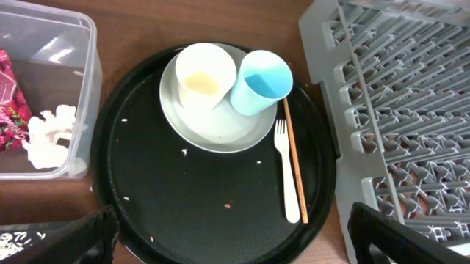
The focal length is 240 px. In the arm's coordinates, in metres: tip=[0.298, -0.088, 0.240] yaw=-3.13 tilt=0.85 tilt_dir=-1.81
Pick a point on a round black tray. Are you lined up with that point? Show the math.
Round black tray: at (183, 198)
Going straight down, the gripper lands at: (182, 219)
Error right in the image ≈ -0.001 m
Error up in the image ≈ 0.027 m
Image right, in the arm's axes = (cos(yaw), sin(yaw)) = (cos(-3.13), sin(-3.13)) = (-1.000, -0.012)
Image up, in the arm's axes = (-sin(yaw), cos(yaw)) = (0.012, -1.000)
Move = error right × image right + error up × image up = -0.001 × (-1.000, -0.012) + 0.027 × (0.012, -1.000) = (0.001, -0.027) m
Goal = tip + move = (0.298, -0.088) + (0.001, -0.027) = (0.299, -0.115) m
Length of the move = √(0.001² + (-0.027)²) = 0.027 m
Lined up (within 0.02 m)? 0.027 ≥ 0.02, so no
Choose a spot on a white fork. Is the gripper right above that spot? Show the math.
White fork: at (288, 176)
Going straight down, the gripper lands at: (182, 219)
Error right in the image ≈ 0.159 m
Error up in the image ≈ 0.065 m
Image right, in the arm's axes = (cos(yaw), sin(yaw)) = (cos(-3.13), sin(-3.13)) = (-1.000, -0.012)
Image up, in the arm's axes = (-sin(yaw), cos(yaw)) = (0.012, -1.000)
Move = error right × image right + error up × image up = 0.159 × (-1.000, -0.012) + 0.065 × (0.012, -1.000) = (-0.158, -0.067) m
Goal = tip + move = (0.298, -0.088) + (-0.158, -0.067) = (0.140, -0.155) m
Length of the move = √((-0.158)² + (-0.067)²) = 0.172 m
Lined up (within 0.02 m)? 0.172 ≥ 0.02, so no
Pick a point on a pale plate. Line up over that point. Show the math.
Pale plate: at (219, 128)
Going straight down, the gripper lands at: (182, 219)
Error right in the image ≈ 0.046 m
Error up in the image ≈ 0.133 m
Image right, in the arm's axes = (cos(yaw), sin(yaw)) = (cos(-3.13), sin(-3.13)) = (-1.000, -0.012)
Image up, in the arm's axes = (-sin(yaw), cos(yaw)) = (0.012, -1.000)
Move = error right × image right + error up × image up = 0.046 × (-1.000, -0.012) + 0.133 × (0.012, -1.000) = (-0.044, -0.134) m
Goal = tip + move = (0.298, -0.088) + (-0.044, -0.134) = (0.254, -0.222) m
Length of the move = √((-0.044)² + (-0.134)²) = 0.141 m
Already lined up (within 0.02 m)? 0.141 ≥ 0.02, so no
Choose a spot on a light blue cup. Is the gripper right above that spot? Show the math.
Light blue cup: at (258, 83)
Going straight down, the gripper lands at: (182, 219)
Error right in the image ≈ 0.096 m
Error up in the image ≈ 0.201 m
Image right, in the arm's axes = (cos(yaw), sin(yaw)) = (cos(-3.13), sin(-3.13)) = (-1.000, -0.012)
Image up, in the arm's axes = (-sin(yaw), cos(yaw)) = (0.012, -1.000)
Move = error right × image right + error up × image up = 0.096 × (-1.000, -0.012) + 0.201 × (0.012, -1.000) = (-0.094, -0.202) m
Goal = tip + move = (0.298, -0.088) + (-0.094, -0.202) = (0.204, -0.290) m
Length of the move = √((-0.094)² + (-0.202)²) = 0.223 m
Lined up (within 0.02 m)? 0.223 ≥ 0.02, so no
